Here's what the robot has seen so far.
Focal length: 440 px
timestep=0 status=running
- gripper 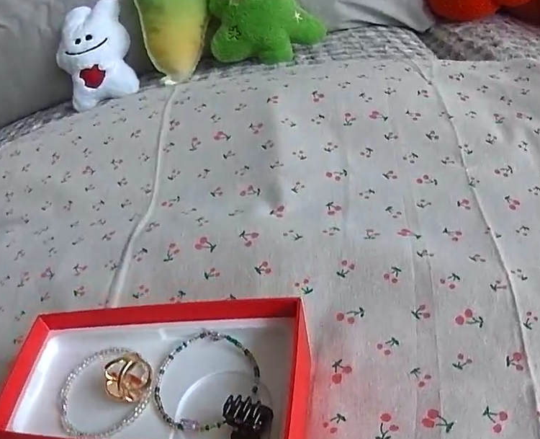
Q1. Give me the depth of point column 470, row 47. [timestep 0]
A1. 605 mm

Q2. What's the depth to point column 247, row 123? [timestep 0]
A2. 450 mm

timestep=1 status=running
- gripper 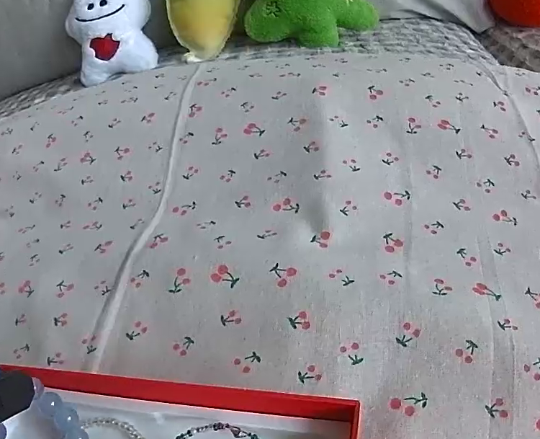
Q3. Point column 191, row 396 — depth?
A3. 168 mm

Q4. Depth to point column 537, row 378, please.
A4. 190 mm

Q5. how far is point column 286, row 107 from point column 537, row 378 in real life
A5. 272 mm

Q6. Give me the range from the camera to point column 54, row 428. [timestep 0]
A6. 213 mm

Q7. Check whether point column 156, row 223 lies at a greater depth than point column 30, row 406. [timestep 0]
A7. yes

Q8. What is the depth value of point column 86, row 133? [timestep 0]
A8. 506 mm

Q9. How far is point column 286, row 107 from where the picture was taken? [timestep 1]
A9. 367 mm

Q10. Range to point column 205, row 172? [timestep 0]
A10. 431 mm

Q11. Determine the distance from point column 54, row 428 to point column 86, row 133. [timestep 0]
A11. 384 mm

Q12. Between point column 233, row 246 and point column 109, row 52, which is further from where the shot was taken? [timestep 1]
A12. point column 109, row 52

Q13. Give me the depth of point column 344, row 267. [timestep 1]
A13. 256 mm

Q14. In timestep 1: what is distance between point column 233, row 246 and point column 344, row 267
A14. 71 mm

